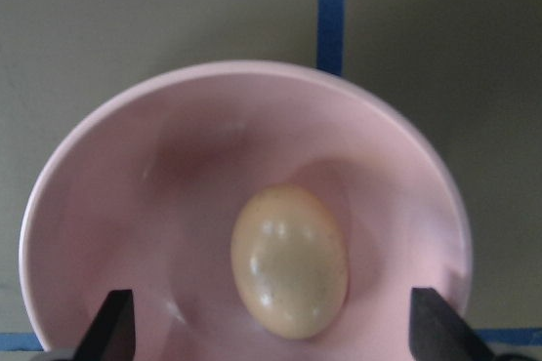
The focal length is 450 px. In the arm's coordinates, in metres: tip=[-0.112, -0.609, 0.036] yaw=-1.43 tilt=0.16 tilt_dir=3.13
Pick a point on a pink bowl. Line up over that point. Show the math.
Pink bowl: pixel (115, 144)
Where the gripper would land: (269, 299)
Gap right in the image ≈ -0.049 m
Gap up in the image ≈ 0.059 m
Image right, in the arm's axes = (cos(yaw), sin(yaw)) = (cos(-1.43), sin(-1.43)) = (0.140, -0.990)
Image up, in the arm's axes = (-sin(yaw), cos(yaw)) = (0.990, 0.140)
Move = gap right × image right + gap up × image up = -0.049 × (0.140, -0.990) + 0.059 × (0.990, 0.140) = (0.052, 0.057) m
New position = tip + move = (-0.112, -0.609) + (0.052, 0.057) = (-0.060, -0.552) m
Length of the move = √(0.052² + 0.057²) = 0.077 m
Lined up before moving (within 0.02 m)? 0.077 ≥ 0.02, so no
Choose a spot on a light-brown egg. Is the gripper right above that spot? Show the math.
Light-brown egg: pixel (291, 260)
Where the gripper would land: (269, 299)
Gap right in the image ≈ 0.007 m
Gap up in the image ≈ 0.015 m
Image right, in the arm's axes = (cos(yaw), sin(yaw)) = (cos(-1.43), sin(-1.43)) = (0.140, -0.990)
Image up, in the arm's axes = (-sin(yaw), cos(yaw)) = (0.990, 0.140)
Move = gap right × image right + gap up × image up = 0.007 × (0.140, -0.990) + 0.015 × (0.990, 0.140) = (0.016, -0.005) m
New position = tip + move = (-0.112, -0.609) + (0.016, -0.005) = (-0.096, -0.614) m
Length of the move = √(0.016² + (-0.005)²) = 0.017 m
Lined up (within 0.02 m)? 0.017 < 0.02, so yes
